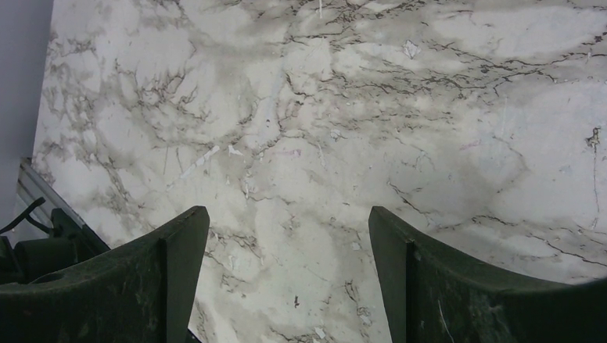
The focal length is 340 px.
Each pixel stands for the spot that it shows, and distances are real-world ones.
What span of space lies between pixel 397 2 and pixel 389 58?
33 mm

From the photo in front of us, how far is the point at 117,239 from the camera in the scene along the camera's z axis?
0.40 meters

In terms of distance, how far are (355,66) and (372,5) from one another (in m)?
0.04

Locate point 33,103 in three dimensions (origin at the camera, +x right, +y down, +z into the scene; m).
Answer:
(-0.477, -0.120, 0.590)

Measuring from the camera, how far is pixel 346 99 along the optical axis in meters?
0.22

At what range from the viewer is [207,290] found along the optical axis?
300 mm

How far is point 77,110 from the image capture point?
18.58 inches

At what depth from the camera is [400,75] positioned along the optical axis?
20.1 centimetres

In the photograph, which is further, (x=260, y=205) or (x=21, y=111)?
(x=21, y=111)

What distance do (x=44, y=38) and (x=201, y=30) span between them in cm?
44.4

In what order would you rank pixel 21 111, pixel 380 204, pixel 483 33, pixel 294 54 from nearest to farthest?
pixel 483 33, pixel 380 204, pixel 294 54, pixel 21 111

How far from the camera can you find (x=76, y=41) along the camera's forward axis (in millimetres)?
481

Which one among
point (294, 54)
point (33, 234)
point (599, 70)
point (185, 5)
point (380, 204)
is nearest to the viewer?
point (599, 70)

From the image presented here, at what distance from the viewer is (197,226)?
0.432 ft

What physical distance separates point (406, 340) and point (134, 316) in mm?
74

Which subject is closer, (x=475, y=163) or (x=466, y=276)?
(x=466, y=276)

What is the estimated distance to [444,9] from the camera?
0.19 metres

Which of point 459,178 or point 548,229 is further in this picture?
point 459,178

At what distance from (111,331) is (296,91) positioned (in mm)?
201

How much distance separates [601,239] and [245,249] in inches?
8.68

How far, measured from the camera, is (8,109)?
1.864ft

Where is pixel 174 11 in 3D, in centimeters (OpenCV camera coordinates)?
(-12.9, -16.1, 33.8)

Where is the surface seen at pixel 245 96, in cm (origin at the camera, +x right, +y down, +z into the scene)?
(-4.8, -6.1, 27.7)
